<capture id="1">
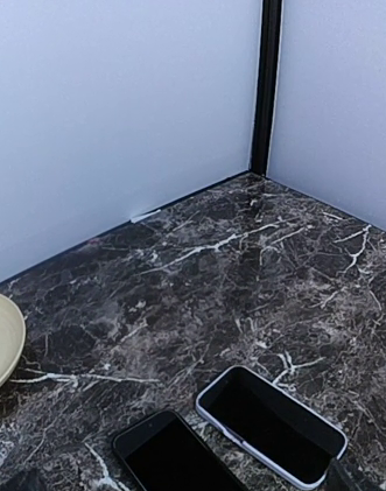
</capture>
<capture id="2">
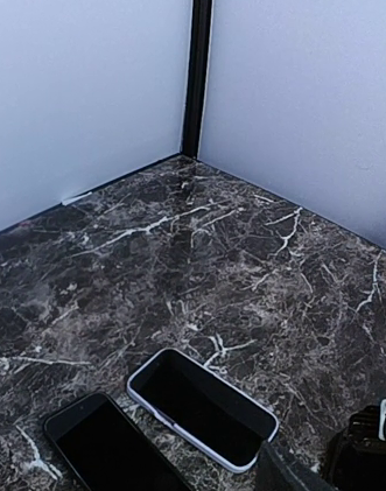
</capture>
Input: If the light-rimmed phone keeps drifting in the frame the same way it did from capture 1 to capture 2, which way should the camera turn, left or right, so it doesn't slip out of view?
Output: Left
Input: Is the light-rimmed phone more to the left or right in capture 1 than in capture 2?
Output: Right
